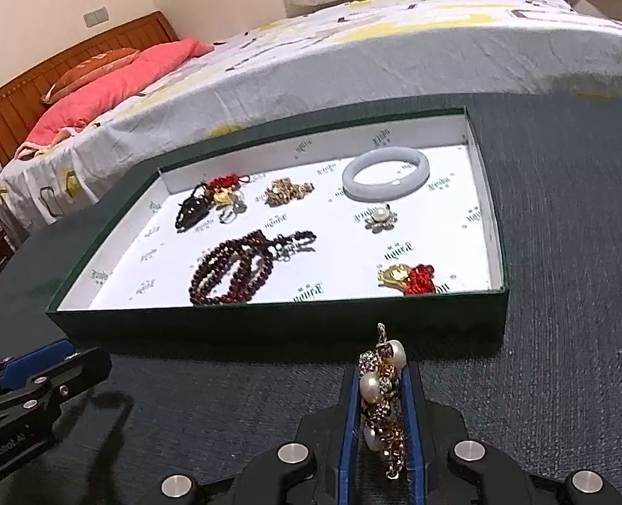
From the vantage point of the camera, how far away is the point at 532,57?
0.39 meters

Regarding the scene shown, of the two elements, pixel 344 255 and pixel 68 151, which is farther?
pixel 68 151

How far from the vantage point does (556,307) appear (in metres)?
0.16

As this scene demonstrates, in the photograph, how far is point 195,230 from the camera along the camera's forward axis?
330 millimetres

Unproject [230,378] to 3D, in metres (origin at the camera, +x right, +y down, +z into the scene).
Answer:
(-0.045, 0.066, 0.193)

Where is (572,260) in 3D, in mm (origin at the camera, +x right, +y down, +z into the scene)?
(142, 2, 175)

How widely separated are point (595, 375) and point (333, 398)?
0.392ft

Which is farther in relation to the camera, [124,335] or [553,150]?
[553,150]

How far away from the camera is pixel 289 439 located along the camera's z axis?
0.16 meters

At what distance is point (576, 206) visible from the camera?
0.672 feet

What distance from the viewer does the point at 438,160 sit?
290 mm

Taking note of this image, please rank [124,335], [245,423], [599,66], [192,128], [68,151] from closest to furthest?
[245,423], [124,335], [599,66], [192,128], [68,151]

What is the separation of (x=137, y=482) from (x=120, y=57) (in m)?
1.69

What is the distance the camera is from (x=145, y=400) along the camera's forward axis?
7.90 inches

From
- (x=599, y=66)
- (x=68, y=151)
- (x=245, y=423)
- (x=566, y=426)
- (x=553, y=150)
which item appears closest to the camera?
(x=566, y=426)

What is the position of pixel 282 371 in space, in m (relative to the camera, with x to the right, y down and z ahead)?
(-0.016, 0.059, 0.187)

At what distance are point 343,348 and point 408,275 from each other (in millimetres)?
51

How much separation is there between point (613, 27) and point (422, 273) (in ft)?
1.88

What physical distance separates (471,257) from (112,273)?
1.011 feet

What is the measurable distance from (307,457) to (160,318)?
0.16 meters

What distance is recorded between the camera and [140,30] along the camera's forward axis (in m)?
1.81

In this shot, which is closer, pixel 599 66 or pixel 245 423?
pixel 245 423

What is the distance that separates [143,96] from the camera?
3.357ft
